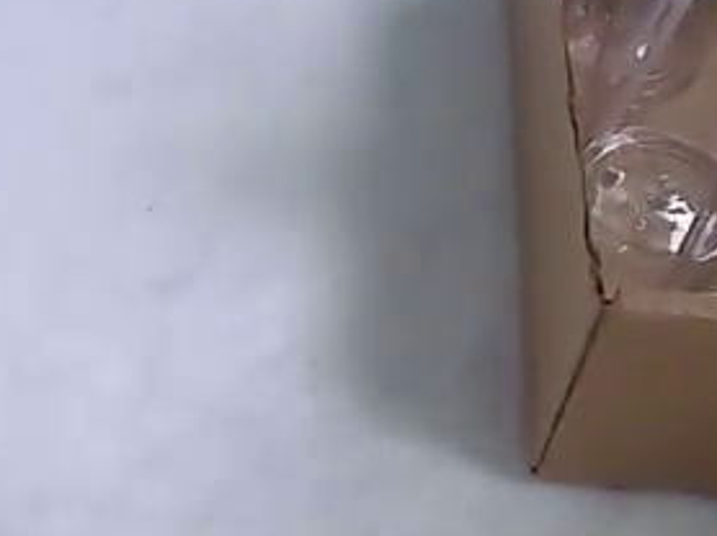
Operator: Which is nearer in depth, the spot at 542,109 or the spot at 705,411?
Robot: The spot at 705,411.
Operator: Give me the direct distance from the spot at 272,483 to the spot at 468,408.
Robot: 50 mm.
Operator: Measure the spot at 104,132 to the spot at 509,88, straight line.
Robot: 115 mm.
